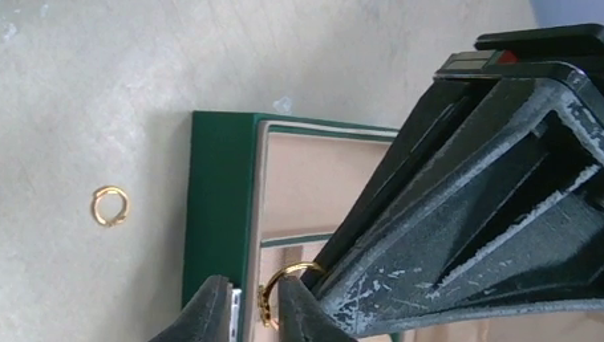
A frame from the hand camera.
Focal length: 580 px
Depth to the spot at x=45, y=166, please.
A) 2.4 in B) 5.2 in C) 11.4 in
C) 11.4 in
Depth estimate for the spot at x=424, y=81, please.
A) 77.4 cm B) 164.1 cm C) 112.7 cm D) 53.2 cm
D) 53.2 cm
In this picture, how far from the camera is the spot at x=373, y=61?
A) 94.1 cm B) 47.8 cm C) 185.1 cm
B) 47.8 cm
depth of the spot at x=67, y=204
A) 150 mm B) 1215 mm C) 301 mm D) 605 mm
C) 301 mm
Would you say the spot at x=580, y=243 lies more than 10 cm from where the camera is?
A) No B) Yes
B) Yes
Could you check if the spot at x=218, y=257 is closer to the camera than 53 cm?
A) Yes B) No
A) Yes
